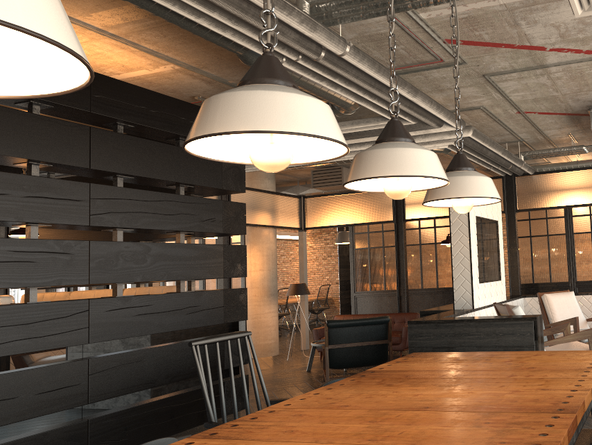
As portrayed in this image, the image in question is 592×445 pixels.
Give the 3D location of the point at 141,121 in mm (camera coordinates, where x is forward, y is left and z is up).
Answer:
(4884, 1083, 755)

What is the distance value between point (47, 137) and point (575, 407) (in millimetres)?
3690

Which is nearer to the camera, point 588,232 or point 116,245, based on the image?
point 116,245

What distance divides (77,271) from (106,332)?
1.52 ft

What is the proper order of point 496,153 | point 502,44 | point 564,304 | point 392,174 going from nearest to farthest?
point 392,174
point 502,44
point 564,304
point 496,153

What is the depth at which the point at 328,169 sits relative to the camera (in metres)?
10.0

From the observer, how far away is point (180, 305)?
5042 mm

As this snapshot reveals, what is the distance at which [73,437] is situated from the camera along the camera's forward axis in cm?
429

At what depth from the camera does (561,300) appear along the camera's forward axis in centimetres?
668

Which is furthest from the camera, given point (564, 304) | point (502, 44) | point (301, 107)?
point (564, 304)

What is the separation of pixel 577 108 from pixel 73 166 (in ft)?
16.5

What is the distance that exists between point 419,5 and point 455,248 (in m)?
3.21

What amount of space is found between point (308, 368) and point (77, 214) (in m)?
4.53

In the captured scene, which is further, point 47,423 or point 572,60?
point 572,60

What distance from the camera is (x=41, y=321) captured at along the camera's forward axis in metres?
4.19

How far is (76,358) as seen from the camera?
441 centimetres

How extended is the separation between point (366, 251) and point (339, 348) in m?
5.00

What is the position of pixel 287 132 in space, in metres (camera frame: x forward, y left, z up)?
(1.26, 0.02, 0.18)

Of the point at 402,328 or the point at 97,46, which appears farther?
the point at 402,328

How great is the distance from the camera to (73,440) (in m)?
4.28

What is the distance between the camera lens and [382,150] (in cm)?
186

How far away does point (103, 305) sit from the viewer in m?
4.52

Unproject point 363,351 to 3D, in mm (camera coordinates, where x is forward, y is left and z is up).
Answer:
(6505, -727, -1428)
